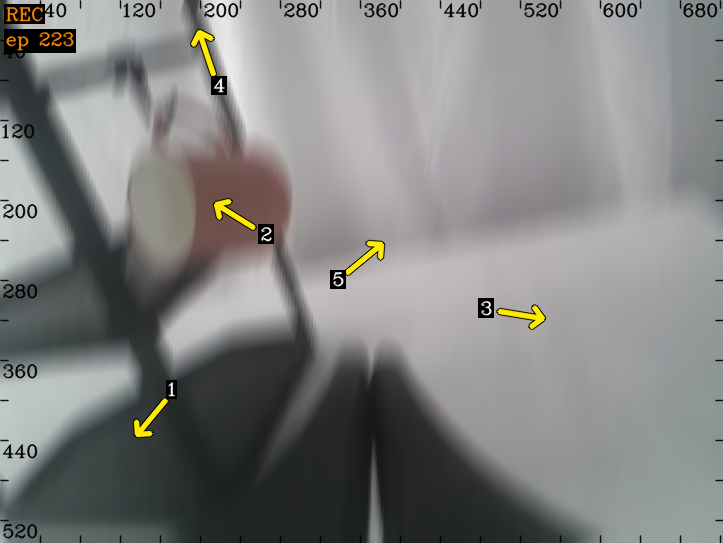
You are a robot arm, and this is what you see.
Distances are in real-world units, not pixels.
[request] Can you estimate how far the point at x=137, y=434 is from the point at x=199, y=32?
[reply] About 0.373 meters.
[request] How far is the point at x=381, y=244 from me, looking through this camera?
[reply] About 0.894 meters.
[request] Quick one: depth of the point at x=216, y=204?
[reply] About 0.377 meters.
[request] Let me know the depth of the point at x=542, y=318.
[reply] About 0.561 meters.
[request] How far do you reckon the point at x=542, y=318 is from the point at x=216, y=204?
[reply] About 0.351 meters.
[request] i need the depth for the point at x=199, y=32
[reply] About 0.488 meters.
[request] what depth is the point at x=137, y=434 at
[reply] About 0.530 meters.
